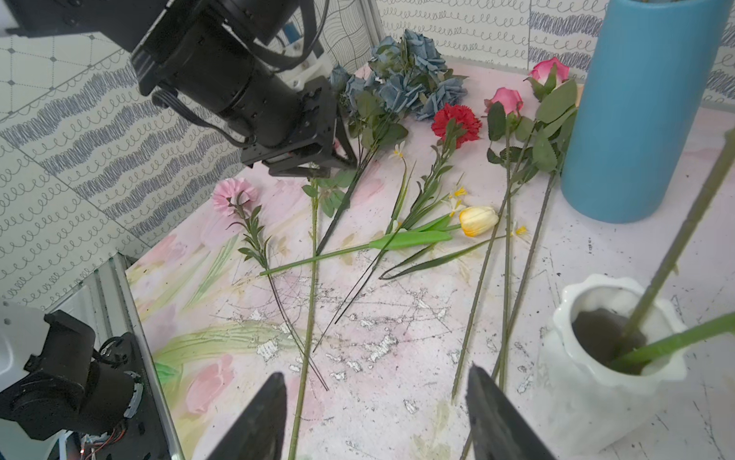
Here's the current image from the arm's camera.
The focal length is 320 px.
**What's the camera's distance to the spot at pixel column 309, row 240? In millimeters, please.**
490 millimeters

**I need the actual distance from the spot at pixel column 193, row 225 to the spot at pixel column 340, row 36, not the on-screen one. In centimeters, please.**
51.7 centimeters

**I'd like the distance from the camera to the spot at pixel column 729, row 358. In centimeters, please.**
26.7 centimeters

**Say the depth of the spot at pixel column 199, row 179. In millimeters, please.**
667 millimeters

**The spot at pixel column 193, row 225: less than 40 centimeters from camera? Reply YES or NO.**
NO

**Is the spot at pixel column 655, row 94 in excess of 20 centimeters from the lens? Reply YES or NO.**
YES

